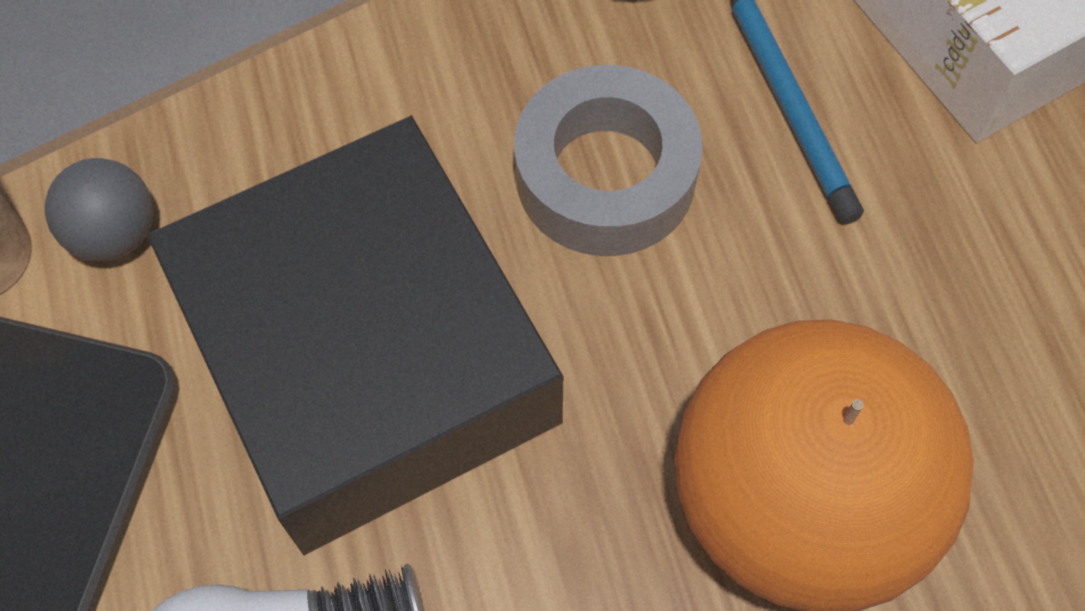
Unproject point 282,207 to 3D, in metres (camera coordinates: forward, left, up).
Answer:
(0.357, 0.070, 0.027)

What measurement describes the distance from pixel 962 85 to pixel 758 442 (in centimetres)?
15.7

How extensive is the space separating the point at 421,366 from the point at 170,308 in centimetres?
9.3

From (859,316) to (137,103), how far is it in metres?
0.23

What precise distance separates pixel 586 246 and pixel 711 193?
0.04 metres

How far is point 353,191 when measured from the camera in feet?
1.18

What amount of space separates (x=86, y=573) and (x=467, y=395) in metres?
0.11

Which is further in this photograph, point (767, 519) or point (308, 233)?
point (308, 233)

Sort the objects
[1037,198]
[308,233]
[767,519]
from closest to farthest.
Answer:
[767,519] → [308,233] → [1037,198]

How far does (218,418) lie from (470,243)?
0.09 metres

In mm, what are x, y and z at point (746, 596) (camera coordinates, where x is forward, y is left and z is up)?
(351, -54, -77)

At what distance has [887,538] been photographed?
29.8cm

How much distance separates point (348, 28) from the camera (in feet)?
1.40

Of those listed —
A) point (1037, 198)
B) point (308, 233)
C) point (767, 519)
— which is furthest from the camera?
point (1037, 198)

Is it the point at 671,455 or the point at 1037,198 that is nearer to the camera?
the point at 671,455

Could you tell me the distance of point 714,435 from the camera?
1.023 ft

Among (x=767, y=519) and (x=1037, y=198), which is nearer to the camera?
(x=767, y=519)

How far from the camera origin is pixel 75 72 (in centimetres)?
41.5

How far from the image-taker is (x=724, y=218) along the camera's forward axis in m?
0.40

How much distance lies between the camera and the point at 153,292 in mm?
389

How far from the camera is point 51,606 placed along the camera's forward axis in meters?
0.34

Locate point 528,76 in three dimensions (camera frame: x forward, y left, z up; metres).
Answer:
(0.419, 0.004, 0.073)

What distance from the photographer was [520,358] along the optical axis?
33.8cm
